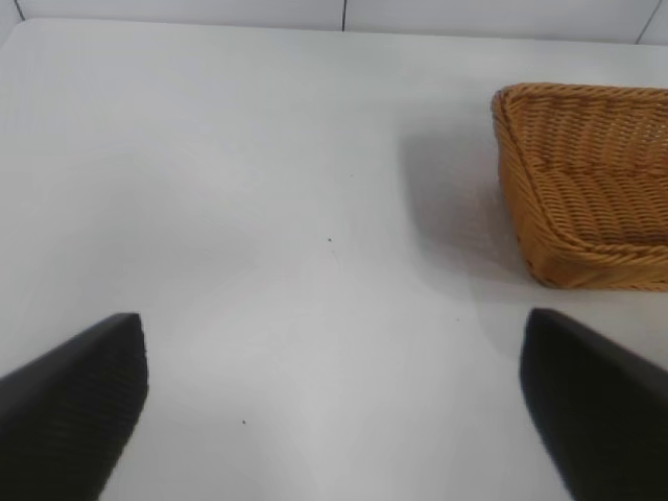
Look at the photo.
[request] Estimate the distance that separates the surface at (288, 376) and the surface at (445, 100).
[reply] 15in
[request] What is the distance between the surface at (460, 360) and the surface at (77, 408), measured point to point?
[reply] 14in
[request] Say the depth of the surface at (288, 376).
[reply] 15in
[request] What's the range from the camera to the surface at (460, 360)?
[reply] 16in
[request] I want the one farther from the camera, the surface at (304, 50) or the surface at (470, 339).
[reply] The surface at (304, 50)
